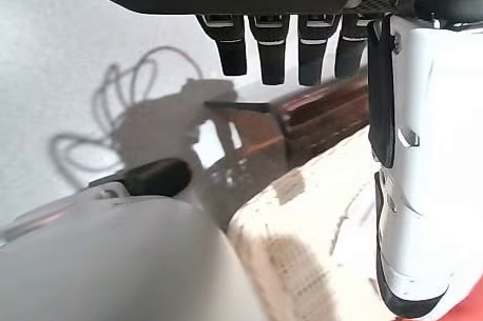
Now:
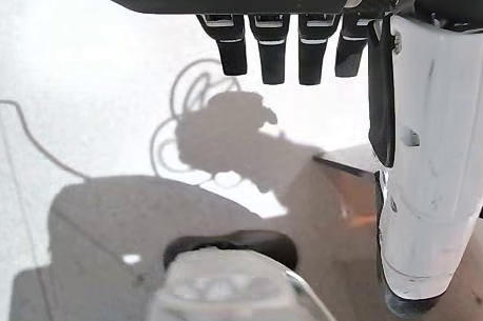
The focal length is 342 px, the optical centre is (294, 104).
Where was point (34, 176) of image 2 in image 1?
out of view
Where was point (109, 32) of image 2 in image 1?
out of view
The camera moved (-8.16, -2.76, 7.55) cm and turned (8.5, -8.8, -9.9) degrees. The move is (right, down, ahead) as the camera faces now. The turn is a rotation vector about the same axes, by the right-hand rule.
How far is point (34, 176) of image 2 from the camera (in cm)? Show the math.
Match in image 1: out of view, so can't triangulate
Estimated depth ≈ 46.8 cm
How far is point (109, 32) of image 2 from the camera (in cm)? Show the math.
Match in image 1: out of view, so can't triangulate
Estimated depth ≈ 52.6 cm
